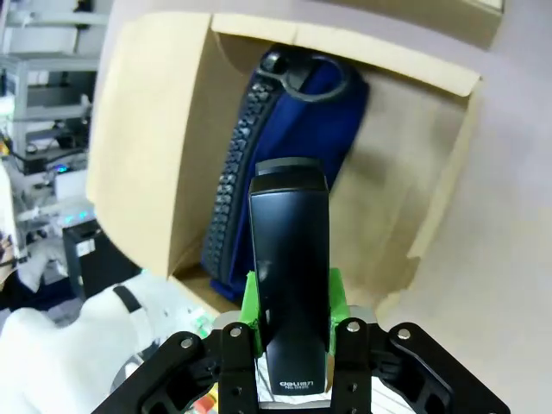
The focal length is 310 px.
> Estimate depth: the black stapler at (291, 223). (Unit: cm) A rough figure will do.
~11 cm
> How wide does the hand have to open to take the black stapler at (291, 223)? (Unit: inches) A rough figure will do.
~1 in
